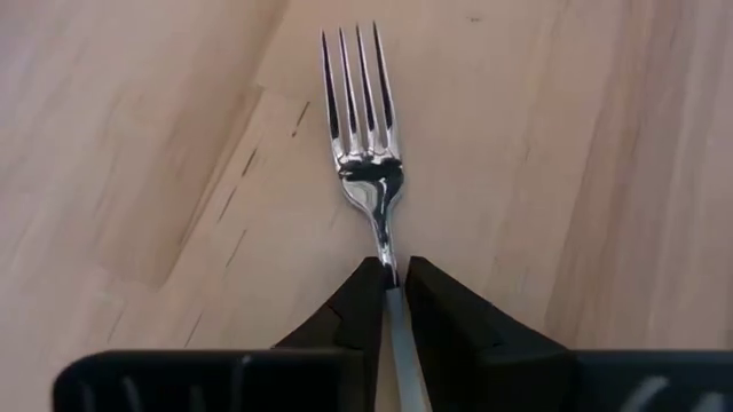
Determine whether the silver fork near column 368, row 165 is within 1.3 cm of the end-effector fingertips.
No.
